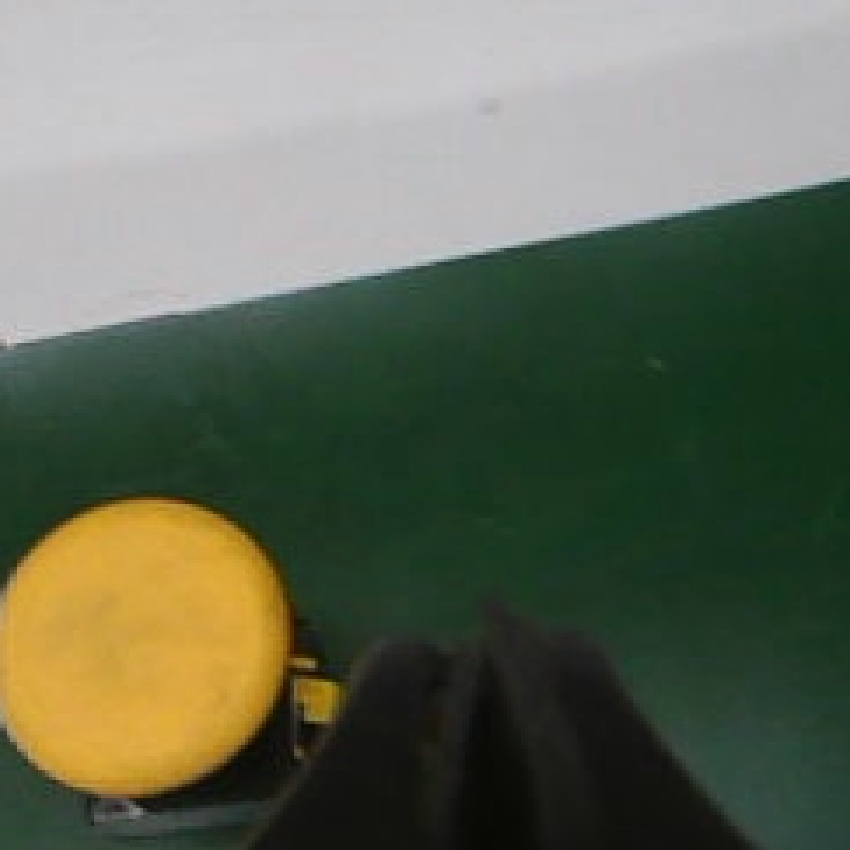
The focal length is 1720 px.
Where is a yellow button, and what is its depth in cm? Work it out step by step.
Location: (141, 624)
Edges: (117, 796), (159, 498)
Size in the image = √((159 − 117)² + (796 − 498)²) = 301 px
Real size ≈ 4.1 cm
Depth = focal length × real size / size in the image = 1720 × 4.1 / 301 = 23.4 cm
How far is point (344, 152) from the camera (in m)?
0.406
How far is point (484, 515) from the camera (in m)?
0.302
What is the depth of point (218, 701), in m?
0.235
